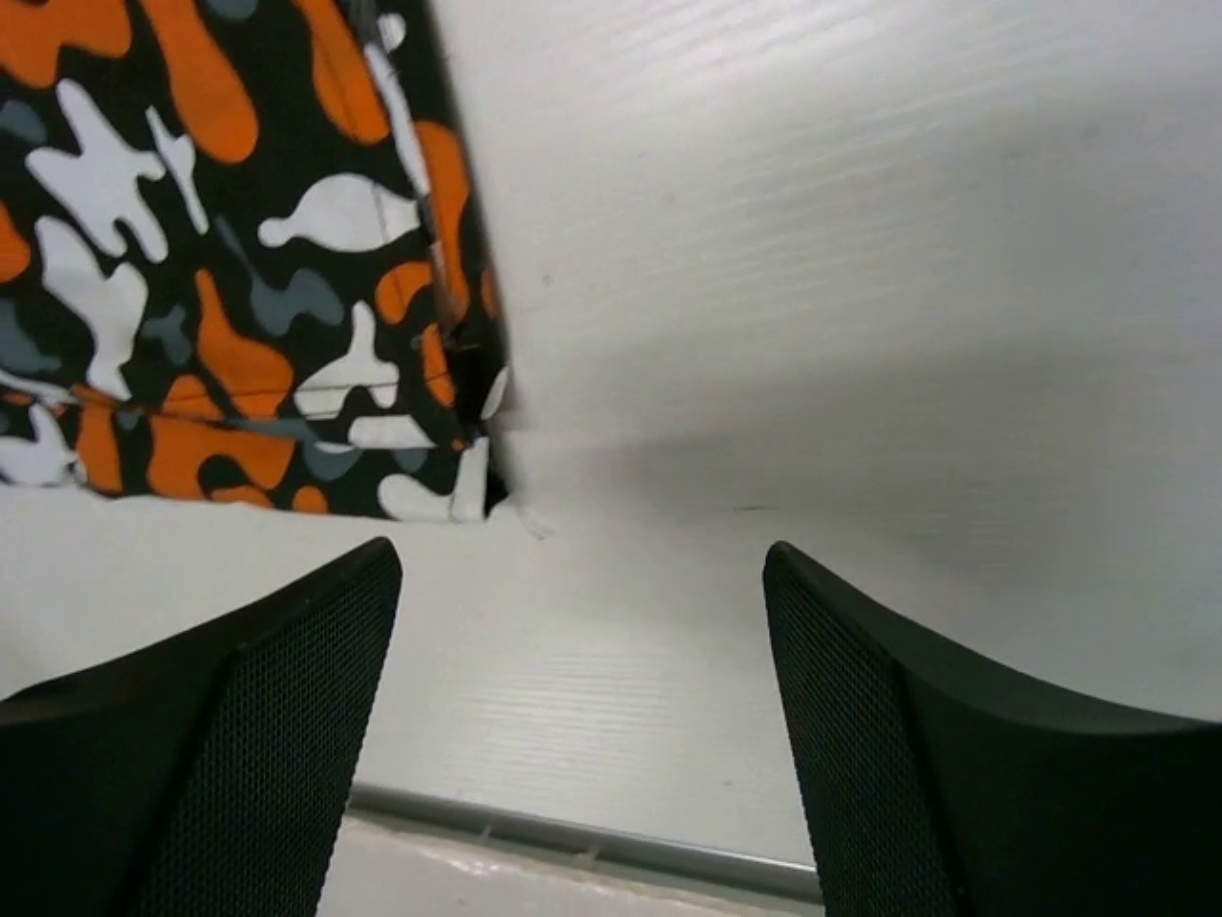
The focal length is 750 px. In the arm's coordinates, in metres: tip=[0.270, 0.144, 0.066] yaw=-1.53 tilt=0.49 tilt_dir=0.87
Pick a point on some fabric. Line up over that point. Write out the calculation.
Fabric: pixel (249, 287)
Going straight down, the gripper lands at: (665, 430)
Gap right in the picture ≈ -0.123 m
Gap up in the picture ≈ 0.024 m
Picture right, in the arm's axes = (cos(yaw), sin(yaw)) = (cos(-1.53), sin(-1.53)) = (0.041, -0.999)
Picture up, in the arm's axes = (-sin(yaw), cos(yaw)) = (0.999, 0.041)
Move = gap right × picture right + gap up × picture up = -0.123 × (0.041, -0.999) + 0.024 × (0.999, 0.041) = (0.019, 0.124) m
New position = tip + move = (0.270, 0.144) + (0.019, 0.124) = (0.289, 0.268) m
Distance to move = √(0.019² + 0.124²) = 0.125 m
Already lined up (within 0.02 m)? 0.125 ≥ 0.02, so no
